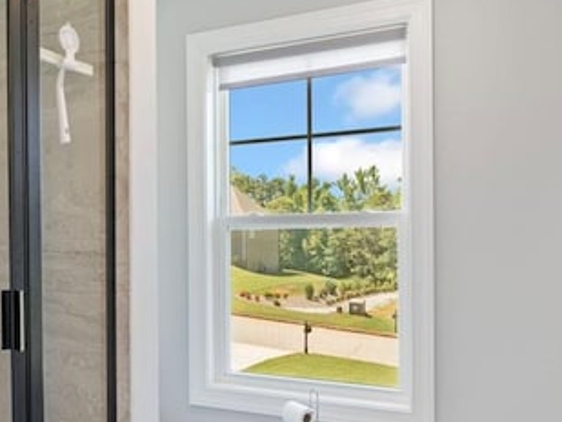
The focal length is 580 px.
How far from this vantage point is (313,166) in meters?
2.52

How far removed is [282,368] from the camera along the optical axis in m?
2.52

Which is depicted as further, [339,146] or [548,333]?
[339,146]

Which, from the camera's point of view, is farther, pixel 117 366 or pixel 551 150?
pixel 551 150

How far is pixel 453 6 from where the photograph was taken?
222 cm

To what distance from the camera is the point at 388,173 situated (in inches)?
94.5

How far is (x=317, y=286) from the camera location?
2489 mm

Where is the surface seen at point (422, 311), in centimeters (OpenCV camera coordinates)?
(53, 38, 219)

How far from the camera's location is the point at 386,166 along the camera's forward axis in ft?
7.89

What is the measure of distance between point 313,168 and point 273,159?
19cm

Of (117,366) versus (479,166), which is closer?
(117,366)

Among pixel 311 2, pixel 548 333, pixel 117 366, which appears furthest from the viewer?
pixel 311 2

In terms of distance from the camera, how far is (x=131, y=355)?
4.86ft

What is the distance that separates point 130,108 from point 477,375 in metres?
1.53

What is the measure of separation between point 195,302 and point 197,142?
27.9 inches

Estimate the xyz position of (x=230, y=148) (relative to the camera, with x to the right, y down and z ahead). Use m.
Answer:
(-0.24, -0.28, 2.65)

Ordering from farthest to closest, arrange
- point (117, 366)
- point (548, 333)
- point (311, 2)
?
point (311, 2) → point (548, 333) → point (117, 366)

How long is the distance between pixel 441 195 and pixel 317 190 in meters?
0.53

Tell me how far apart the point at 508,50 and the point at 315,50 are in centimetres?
74

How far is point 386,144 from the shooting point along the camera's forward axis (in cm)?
241

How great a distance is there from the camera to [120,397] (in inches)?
58.5

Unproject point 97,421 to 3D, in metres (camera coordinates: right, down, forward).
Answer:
(-0.49, 0.56, 1.49)

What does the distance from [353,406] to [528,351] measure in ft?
2.23
